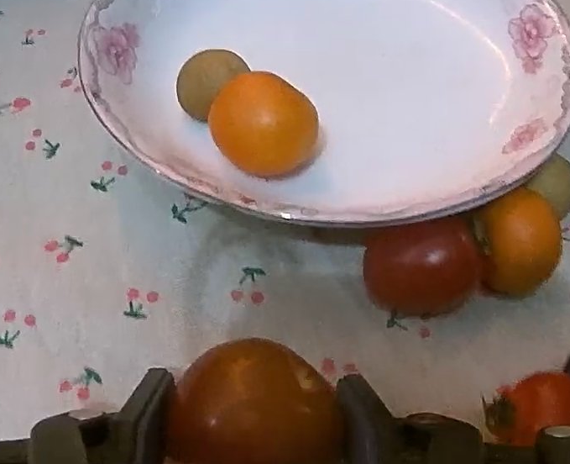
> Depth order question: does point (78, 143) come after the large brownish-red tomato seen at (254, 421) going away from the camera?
Yes.
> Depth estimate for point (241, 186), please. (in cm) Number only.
19.4
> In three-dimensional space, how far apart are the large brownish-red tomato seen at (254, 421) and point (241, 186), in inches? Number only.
3.4
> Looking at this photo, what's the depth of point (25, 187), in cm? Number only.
20.9
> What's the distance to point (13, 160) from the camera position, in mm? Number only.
216
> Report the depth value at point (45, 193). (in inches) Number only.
8.2
